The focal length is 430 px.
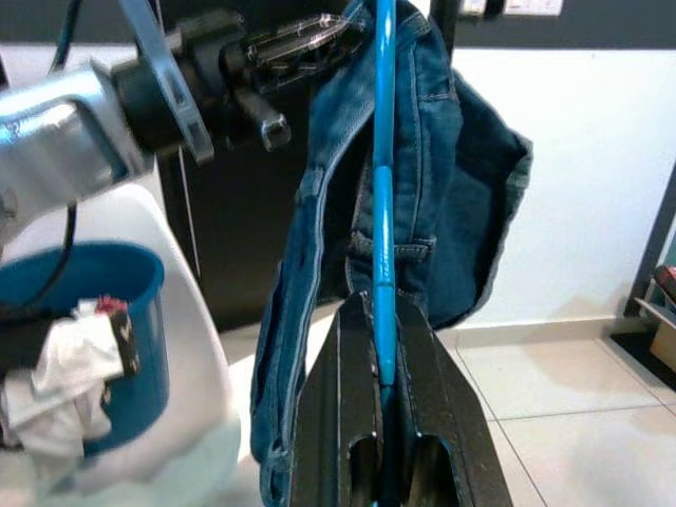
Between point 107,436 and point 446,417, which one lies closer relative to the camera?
point 446,417

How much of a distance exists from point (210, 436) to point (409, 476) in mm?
786

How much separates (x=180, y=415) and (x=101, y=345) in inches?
10.09

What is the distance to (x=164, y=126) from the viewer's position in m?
0.22

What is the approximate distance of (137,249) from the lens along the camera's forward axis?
0.76m

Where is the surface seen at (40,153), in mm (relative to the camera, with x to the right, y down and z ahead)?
(-141, -44, 204)

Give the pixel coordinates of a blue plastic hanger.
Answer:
(382, 157)

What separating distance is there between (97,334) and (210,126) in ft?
1.66

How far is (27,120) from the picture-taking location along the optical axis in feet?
0.65

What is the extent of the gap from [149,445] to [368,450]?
0.84 meters

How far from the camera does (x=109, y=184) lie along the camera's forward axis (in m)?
0.23

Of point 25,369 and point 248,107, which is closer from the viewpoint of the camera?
point 248,107

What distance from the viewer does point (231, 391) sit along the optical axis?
32.04 inches

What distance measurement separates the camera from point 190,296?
869mm

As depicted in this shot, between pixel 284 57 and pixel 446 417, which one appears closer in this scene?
pixel 446 417

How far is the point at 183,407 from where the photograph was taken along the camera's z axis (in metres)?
0.81

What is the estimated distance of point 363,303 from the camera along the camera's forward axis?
0.279 ft

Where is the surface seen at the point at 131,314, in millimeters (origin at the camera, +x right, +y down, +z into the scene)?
(-325, 106, 678)
